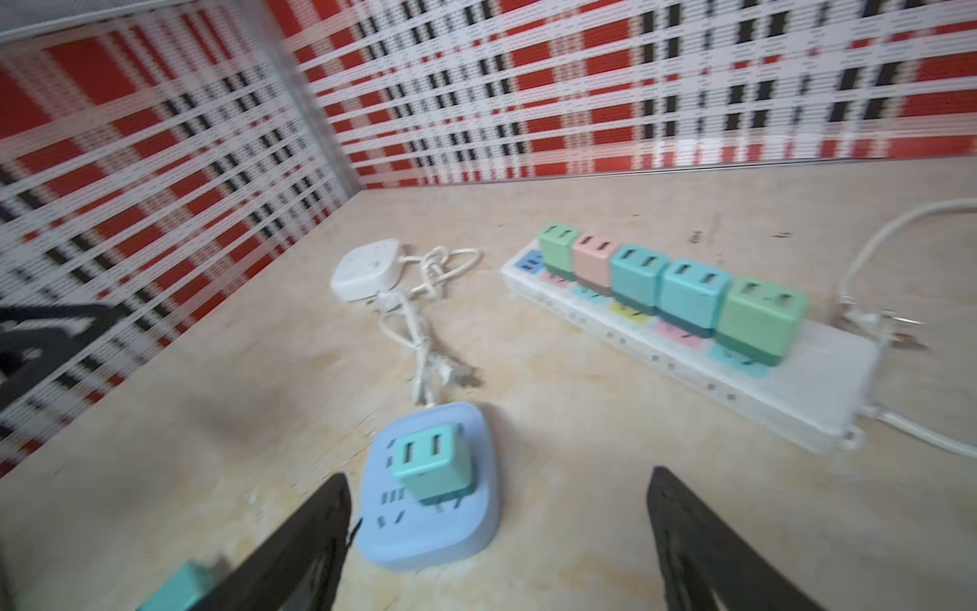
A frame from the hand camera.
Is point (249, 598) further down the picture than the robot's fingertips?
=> Yes.
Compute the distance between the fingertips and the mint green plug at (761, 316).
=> 8.2 inches.
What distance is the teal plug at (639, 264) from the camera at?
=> 10.6 inches.
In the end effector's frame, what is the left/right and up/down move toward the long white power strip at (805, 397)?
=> Right: 7.6 inches; down: 2.2 inches.
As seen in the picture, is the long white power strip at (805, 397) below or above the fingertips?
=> Above.
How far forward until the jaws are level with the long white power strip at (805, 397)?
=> 4.0 inches.
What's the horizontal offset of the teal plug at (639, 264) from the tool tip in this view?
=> Right: 4.5 inches.
